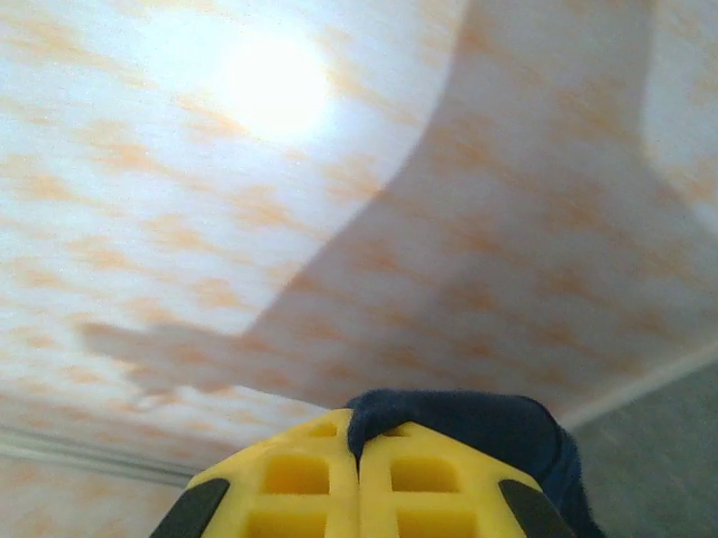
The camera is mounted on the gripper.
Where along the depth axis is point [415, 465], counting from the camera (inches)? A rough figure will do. 3 inches
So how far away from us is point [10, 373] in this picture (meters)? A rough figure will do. 0.63 meters
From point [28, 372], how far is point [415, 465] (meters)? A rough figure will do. 0.75 meters
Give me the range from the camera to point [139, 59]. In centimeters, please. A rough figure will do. 30 centimeters
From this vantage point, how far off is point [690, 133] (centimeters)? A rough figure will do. 33 centimeters
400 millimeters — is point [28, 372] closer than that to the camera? no
